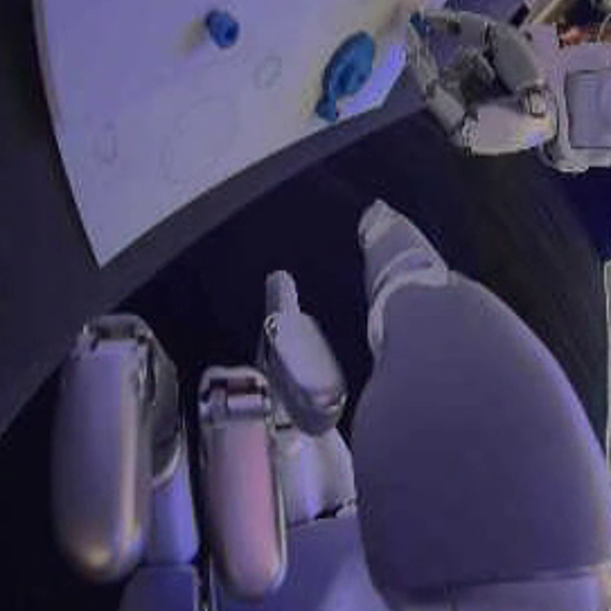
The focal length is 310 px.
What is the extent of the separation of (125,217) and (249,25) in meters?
0.126

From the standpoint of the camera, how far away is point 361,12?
21.0cm

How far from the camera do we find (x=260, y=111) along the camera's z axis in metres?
0.231

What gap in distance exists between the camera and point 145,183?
18.8 cm

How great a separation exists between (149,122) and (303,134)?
7.56 inches

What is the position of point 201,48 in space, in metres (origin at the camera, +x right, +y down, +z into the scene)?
(-0.061, -0.113, 0.145)

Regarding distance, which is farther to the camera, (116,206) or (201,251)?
(201,251)

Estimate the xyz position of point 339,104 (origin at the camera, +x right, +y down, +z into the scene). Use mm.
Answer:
(32, -184, 320)

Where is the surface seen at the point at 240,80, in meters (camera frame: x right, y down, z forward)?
(-0.048, -0.121, 0.187)

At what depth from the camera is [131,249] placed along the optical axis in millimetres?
249

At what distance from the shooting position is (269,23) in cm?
16.3

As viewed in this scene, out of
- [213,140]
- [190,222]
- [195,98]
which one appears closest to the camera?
[195,98]

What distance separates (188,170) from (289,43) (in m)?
0.103

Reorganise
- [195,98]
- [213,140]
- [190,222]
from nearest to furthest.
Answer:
1. [195,98]
2. [213,140]
3. [190,222]

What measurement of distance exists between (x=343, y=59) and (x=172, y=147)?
156mm

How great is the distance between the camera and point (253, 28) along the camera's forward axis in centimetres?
15.8

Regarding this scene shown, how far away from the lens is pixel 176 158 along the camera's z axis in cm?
19.8

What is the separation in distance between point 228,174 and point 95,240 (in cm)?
12.4

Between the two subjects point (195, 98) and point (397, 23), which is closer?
point (195, 98)

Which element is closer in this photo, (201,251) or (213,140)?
(213,140)

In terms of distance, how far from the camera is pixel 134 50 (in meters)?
0.116

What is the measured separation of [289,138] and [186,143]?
0.135m

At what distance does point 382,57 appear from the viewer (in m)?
0.296
